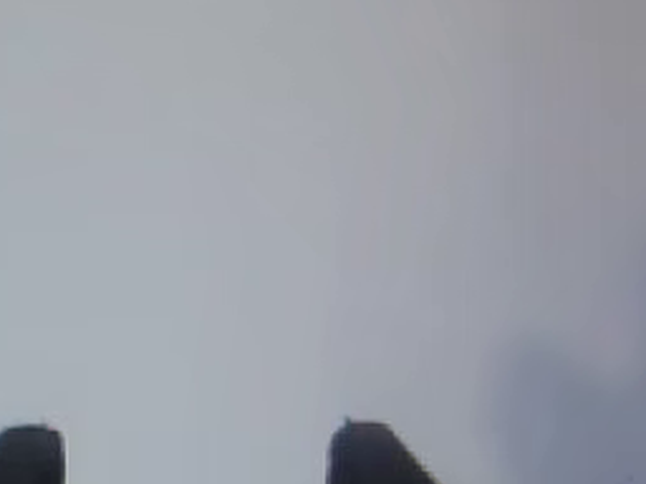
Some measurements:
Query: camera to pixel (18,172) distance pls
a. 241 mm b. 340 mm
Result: b.
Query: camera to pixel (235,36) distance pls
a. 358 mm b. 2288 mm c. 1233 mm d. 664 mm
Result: a.
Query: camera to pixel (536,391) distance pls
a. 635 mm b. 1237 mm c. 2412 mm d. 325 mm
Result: d.
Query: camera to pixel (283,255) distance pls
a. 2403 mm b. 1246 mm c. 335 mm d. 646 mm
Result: c.
